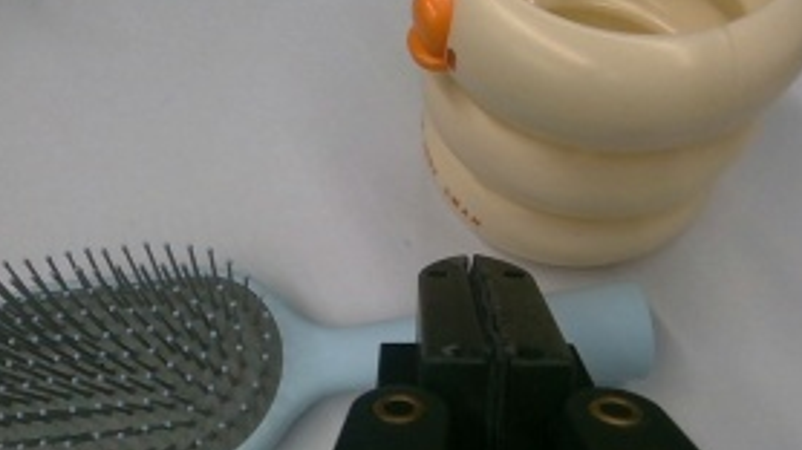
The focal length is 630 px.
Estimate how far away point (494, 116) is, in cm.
16.6
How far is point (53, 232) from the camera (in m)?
0.236
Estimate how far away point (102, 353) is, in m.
0.188
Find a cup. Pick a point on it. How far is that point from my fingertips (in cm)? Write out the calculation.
Where the fingertips would meet: pixel (455, 296), depth ≈ 11.2 cm
Cup: pixel (618, 87), depth ≈ 13.9 cm
Forward = object depth − fingertip depth = 13.9 − 11.2 = 2.7 cm
Right of the fingertips ≈ 3.8 cm
Down from the fingertips ≈ -4.5 cm
Straight-line distance = √(forward² + right² + down²) = √(2.7² + 3.8² + (-4.5)²) = 6.5 cm
